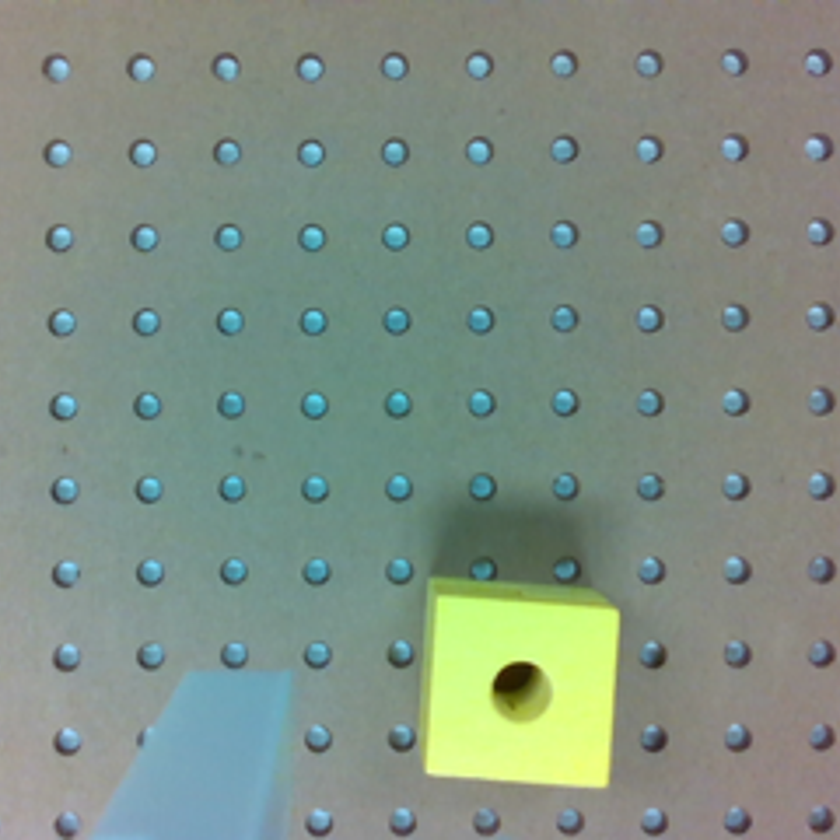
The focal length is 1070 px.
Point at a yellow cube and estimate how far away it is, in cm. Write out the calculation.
Location: (519, 656)
Edges: (512, 778), (526, 586)
Apparent span = √((526 - 512)² + (778 - 586)²) = 193 px
Actual span ≈ 5.2 cm
Depth = focal length · actual span / apparent span = 1070 · 5.2 / 193 = 28.8 cm
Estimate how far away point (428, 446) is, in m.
0.324
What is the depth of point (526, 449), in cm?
32.4
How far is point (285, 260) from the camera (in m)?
0.323
